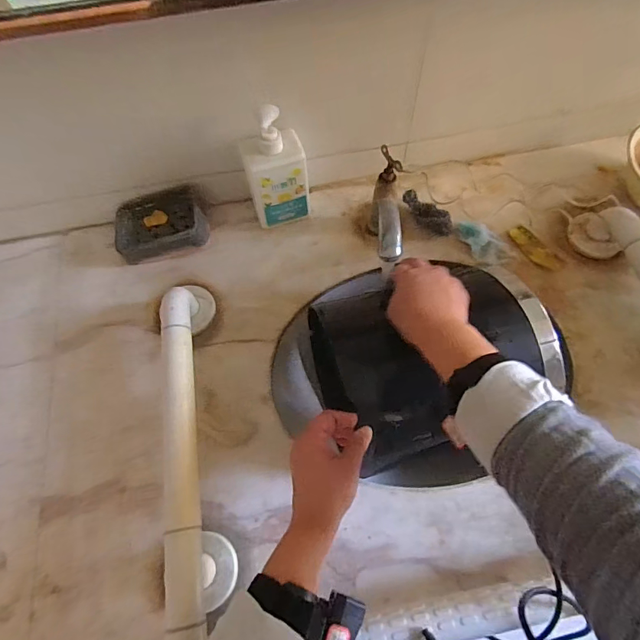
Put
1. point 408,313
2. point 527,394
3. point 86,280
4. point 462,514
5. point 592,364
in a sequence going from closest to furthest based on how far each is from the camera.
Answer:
1. point 527,394
2. point 408,313
3. point 462,514
4. point 592,364
5. point 86,280

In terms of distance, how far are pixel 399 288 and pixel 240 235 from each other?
0.294 meters

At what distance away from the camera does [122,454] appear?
0.513 m

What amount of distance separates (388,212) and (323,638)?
1.444 feet

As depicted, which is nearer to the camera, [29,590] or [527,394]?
[527,394]

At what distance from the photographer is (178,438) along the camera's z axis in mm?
453

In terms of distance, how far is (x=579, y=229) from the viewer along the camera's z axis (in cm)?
62.3

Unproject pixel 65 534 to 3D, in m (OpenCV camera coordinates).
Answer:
(-0.286, 0.242, 0.479)

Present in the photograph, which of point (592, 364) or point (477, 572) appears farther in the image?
point (592, 364)

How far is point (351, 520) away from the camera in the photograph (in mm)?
477

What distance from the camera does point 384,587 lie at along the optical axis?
448mm

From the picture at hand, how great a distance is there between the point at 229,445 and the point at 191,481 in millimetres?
67

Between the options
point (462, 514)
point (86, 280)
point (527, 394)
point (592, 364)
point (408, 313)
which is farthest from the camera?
point (86, 280)

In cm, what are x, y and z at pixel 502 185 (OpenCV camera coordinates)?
(28.5, -21.0, 66.5)

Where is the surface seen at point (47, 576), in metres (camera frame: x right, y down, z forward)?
(-0.296, 0.280, 0.463)

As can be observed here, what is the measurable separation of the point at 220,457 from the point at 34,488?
8.67 inches

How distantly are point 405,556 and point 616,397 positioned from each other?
335mm

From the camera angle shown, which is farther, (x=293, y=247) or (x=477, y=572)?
(x=293, y=247)

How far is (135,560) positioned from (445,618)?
0.325 metres

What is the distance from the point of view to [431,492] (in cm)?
49.0

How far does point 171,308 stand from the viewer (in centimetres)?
51.6

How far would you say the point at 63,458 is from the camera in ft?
1.684

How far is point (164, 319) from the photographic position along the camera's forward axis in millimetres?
512
